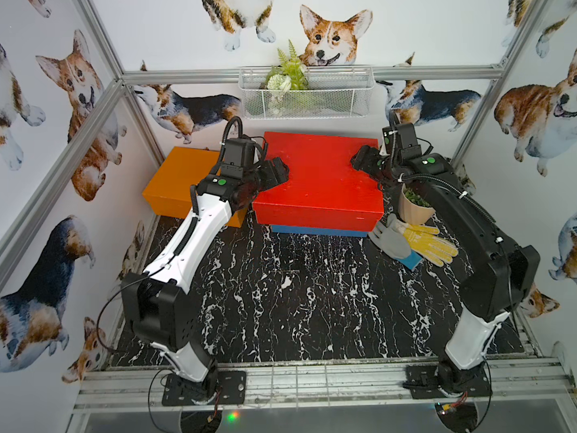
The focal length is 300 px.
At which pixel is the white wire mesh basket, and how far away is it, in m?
(344, 91), 0.857 m
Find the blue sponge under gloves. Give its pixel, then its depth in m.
(413, 259), 0.974 m
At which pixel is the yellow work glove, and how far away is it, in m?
(420, 239), 1.019 m
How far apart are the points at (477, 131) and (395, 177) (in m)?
0.684
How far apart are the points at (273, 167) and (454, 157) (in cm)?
85.5
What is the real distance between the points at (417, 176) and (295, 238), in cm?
55.3
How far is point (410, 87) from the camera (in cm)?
101.6
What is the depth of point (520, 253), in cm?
47.9
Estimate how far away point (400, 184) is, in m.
0.616
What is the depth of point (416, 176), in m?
0.580
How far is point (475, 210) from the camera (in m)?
0.525
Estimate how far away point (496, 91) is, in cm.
98.3
